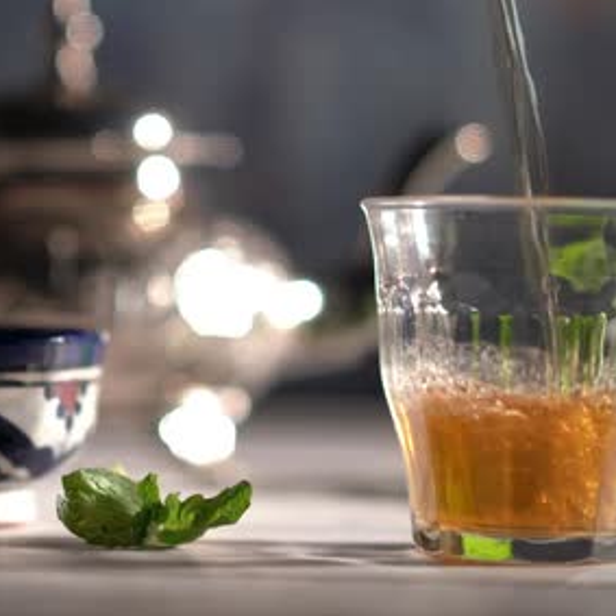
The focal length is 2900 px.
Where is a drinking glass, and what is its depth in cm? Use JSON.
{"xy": [530, 366], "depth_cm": 67.4}
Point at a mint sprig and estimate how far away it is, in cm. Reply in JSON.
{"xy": [142, 510], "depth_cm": 69.5}
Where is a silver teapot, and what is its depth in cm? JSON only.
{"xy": [77, 238], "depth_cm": 95.7}
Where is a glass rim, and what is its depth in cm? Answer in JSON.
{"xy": [530, 203], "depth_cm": 67.3}
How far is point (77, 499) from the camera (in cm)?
69.5
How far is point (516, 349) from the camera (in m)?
0.68
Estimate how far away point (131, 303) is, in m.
0.95
